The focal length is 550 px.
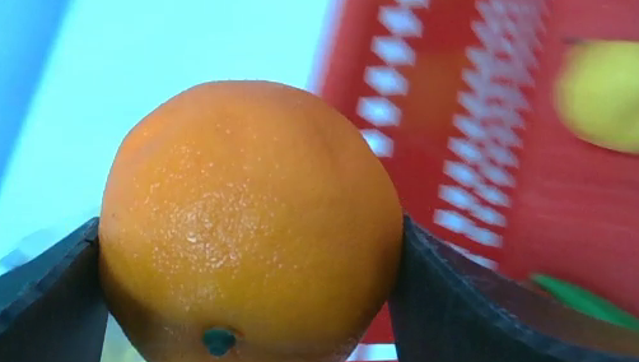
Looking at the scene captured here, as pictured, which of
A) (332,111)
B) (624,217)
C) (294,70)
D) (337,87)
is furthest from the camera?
(294,70)

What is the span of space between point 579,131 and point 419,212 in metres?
0.134

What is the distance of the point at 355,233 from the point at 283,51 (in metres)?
0.483

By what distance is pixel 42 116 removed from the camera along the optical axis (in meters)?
0.778

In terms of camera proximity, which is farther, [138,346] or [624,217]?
[624,217]

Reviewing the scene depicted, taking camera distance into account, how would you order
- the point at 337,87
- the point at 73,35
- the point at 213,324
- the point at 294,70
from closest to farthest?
the point at 213,324 → the point at 337,87 → the point at 294,70 → the point at 73,35

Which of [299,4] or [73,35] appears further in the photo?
[73,35]

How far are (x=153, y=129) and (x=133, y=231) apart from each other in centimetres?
2.2

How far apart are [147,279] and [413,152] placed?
205 mm

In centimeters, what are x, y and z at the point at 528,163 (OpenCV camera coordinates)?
(14.7, -1.3, 40.9)

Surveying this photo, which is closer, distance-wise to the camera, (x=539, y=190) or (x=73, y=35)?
(x=539, y=190)

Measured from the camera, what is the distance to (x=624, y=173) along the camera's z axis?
1.249 ft

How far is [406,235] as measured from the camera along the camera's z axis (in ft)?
0.425

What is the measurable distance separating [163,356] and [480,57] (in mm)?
289

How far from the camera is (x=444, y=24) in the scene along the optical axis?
303 millimetres

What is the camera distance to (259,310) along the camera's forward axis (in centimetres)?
10.3

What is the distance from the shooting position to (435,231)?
319 millimetres

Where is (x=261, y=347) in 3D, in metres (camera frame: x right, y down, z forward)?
(-0.012, 0.032, 0.107)

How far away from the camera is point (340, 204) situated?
0.360ft

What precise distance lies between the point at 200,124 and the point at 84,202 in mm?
623

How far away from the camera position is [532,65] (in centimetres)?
41.6

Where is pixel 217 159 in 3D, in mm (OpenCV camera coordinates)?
(-20, -4, 105)

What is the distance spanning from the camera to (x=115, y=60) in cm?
72.2
